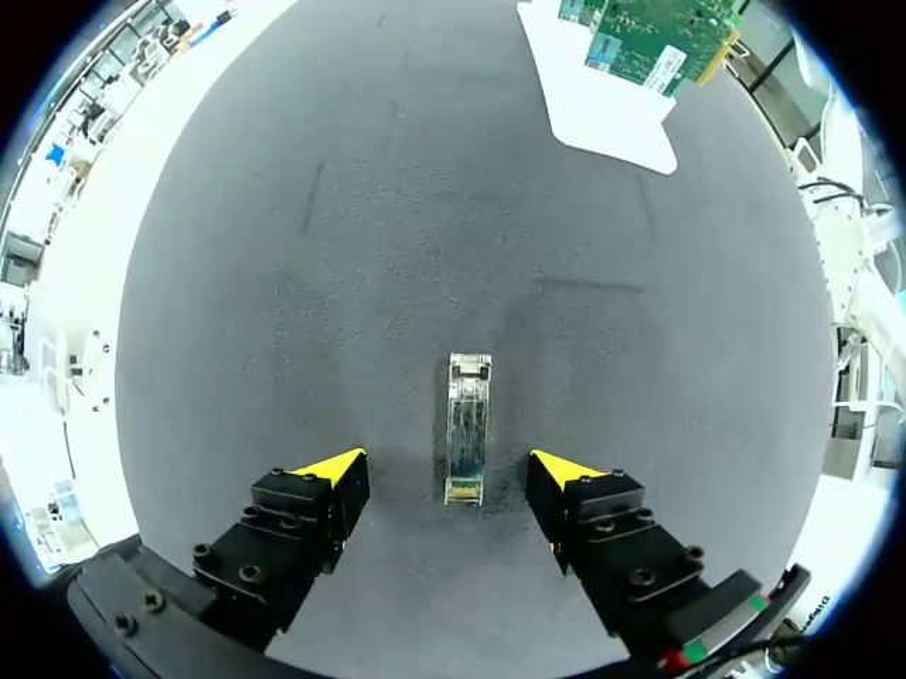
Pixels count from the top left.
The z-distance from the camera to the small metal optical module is 4 inches.
